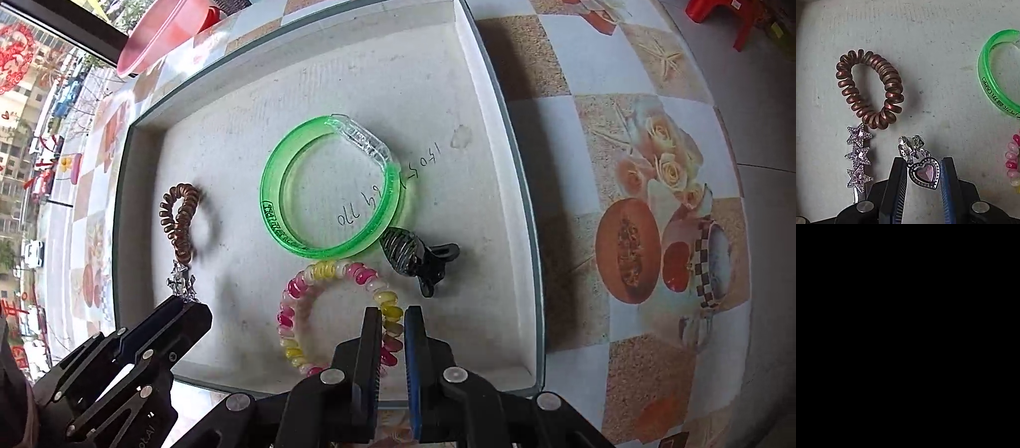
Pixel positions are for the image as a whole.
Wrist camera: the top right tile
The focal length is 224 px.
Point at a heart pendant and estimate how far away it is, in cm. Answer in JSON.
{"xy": [924, 173], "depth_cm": 12.7}
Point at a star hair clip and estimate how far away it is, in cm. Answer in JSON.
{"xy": [858, 156], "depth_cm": 13.4}
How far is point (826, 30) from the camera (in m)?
0.170
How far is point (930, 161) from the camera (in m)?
0.129
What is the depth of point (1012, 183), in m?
0.145
